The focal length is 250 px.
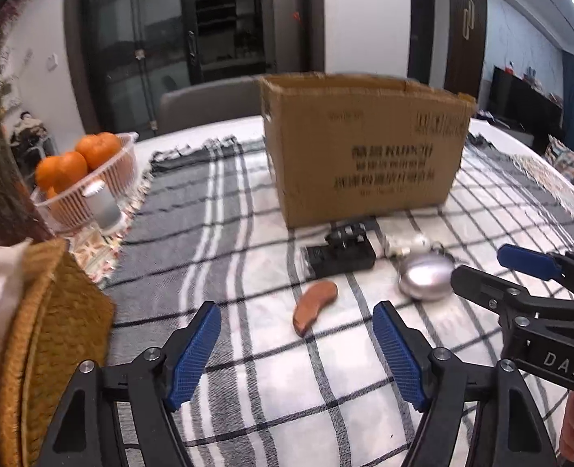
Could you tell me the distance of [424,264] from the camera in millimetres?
198

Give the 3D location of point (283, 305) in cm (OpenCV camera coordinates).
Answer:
(-0.3, 6.2, 21.1)

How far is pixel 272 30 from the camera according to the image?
120.7 centimetres

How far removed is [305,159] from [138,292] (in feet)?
0.710

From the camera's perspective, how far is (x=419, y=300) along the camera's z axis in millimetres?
202

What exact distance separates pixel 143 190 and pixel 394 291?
0.407 m

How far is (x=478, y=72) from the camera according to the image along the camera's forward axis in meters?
1.843

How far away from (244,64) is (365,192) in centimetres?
326.4

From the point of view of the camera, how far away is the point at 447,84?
199.9 centimetres

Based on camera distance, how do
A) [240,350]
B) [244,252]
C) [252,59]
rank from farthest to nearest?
1. [252,59]
2. [244,252]
3. [240,350]

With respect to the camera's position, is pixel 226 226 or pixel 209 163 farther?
pixel 209 163

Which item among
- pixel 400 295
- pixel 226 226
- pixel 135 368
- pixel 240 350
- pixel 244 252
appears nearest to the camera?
pixel 135 368

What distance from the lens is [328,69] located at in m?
1.238

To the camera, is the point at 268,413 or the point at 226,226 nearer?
the point at 268,413

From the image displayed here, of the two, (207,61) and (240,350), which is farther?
(207,61)

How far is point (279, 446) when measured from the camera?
0.124m

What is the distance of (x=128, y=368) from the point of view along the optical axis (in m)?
0.064

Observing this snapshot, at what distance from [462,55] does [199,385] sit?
10.905 feet

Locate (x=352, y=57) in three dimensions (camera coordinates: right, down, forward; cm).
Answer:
(38.3, -106.3, 119.8)

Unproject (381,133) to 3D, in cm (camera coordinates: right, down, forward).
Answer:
(9.0, -9.6, 21.4)

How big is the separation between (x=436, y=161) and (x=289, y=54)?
153.5 centimetres

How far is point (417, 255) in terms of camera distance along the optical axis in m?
0.211

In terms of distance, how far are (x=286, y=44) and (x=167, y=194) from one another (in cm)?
148.6
